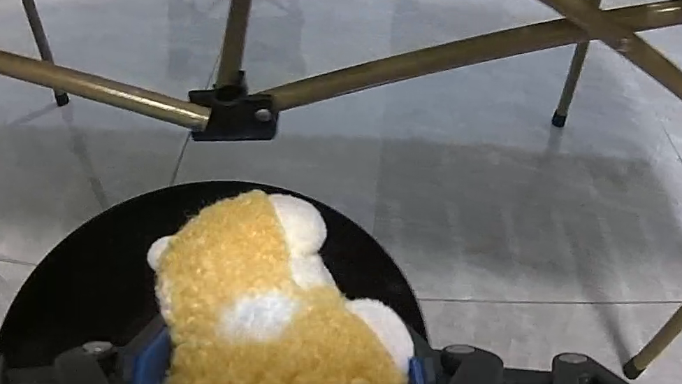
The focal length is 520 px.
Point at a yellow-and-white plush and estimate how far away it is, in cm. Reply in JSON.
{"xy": [284, 371], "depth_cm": 9.9}
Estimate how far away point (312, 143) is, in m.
0.73
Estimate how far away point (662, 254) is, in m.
0.57
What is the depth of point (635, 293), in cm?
53.3
